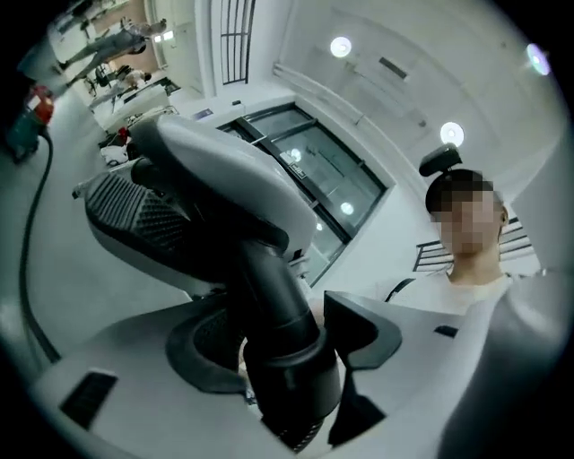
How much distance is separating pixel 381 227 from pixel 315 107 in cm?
345.2

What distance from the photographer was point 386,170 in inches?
109.34

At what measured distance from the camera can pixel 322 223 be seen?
2.415m

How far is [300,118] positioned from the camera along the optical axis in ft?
10.612

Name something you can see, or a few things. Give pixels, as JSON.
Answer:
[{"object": "hose cuff", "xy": [279, 314]}]

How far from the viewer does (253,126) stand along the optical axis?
99.96 inches

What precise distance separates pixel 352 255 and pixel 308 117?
3828mm

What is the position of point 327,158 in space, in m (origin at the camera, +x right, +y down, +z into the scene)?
(1.017, -1.661, 2.995)

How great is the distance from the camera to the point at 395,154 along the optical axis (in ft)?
8.083

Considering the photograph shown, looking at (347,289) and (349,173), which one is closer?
(347,289)

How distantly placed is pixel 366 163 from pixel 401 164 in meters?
0.877

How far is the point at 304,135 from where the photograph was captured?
3043mm

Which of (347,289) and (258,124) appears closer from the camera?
(347,289)

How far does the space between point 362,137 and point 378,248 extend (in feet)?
9.054

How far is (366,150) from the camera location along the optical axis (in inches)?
110.82

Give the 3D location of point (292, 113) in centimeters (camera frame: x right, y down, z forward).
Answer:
(21.1, -328.5, 325.0)

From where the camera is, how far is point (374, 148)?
9.084ft
